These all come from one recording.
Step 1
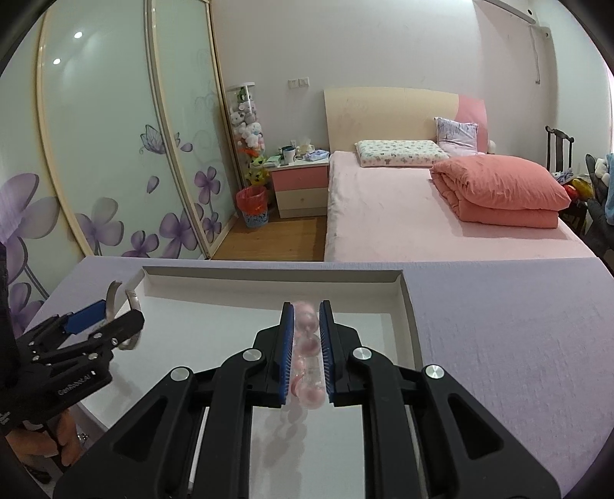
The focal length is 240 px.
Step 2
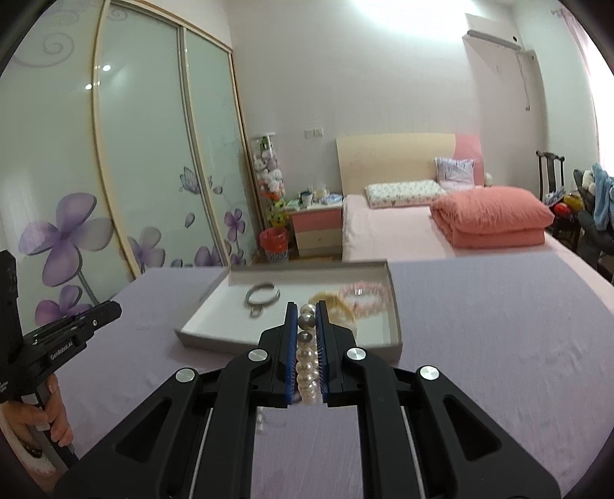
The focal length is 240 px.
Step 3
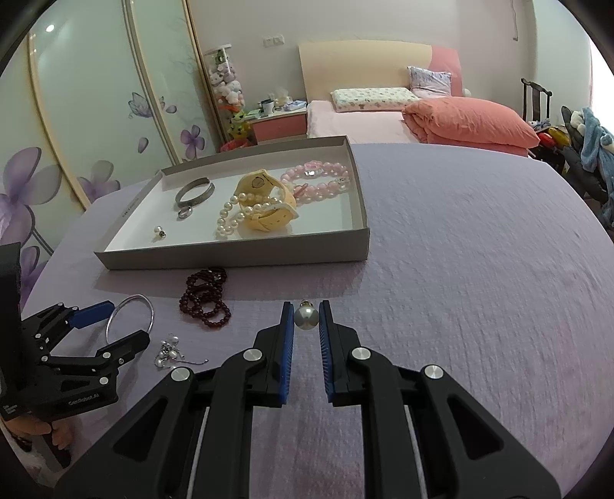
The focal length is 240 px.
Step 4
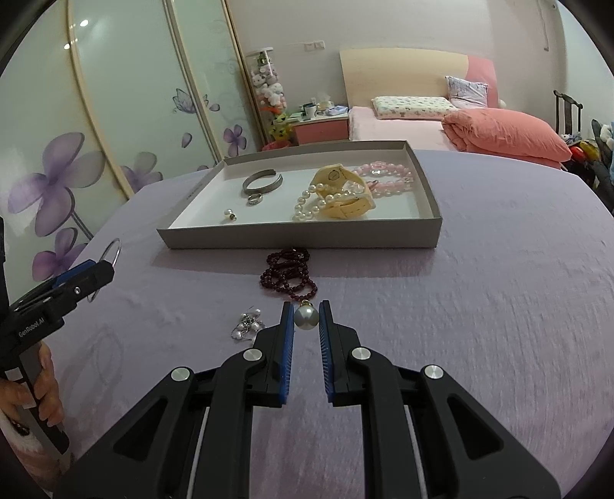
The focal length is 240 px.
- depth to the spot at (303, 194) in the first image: 1859 mm
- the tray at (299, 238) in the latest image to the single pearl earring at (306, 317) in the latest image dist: 116 mm
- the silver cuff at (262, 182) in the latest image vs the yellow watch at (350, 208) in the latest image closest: the yellow watch
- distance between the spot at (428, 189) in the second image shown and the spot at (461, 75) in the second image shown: 1404 mm
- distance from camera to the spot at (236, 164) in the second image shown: 2016 mm
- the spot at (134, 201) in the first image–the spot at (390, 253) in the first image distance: 1225 mm
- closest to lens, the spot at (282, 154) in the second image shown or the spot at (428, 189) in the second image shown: the spot at (428, 189) in the second image shown
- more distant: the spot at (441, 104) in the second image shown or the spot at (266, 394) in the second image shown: the spot at (441, 104) in the second image shown
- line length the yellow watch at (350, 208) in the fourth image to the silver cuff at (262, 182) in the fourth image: 184 mm
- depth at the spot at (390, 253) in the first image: 790 mm
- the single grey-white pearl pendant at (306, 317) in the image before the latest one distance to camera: 117 mm
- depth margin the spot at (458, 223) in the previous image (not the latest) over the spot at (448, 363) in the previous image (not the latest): 85 mm
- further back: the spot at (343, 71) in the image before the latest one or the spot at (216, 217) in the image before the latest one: the spot at (343, 71) in the image before the latest one
